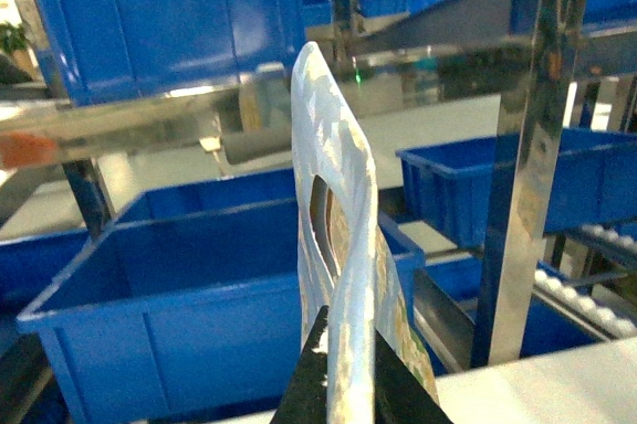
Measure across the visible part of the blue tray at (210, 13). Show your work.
Physical size ~ 31.7 cm
Endpoints: (47, 29), (300, 5)
Apparent size = sqrt((300 - 47)**2 + (29 - 5)**2) = 254 px
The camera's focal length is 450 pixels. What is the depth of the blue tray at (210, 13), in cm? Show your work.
Distance from the camera = focal length * physical size / apparent size = 450 * 31.7 / 254 = 56.2 cm
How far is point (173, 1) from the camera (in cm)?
55.6
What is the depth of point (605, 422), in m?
0.431
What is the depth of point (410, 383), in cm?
7.4
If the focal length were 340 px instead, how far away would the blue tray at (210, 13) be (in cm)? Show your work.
Distance from the camera = focal length * physical size / apparent size = 340 * 31.7 / 254 = 42.4 cm
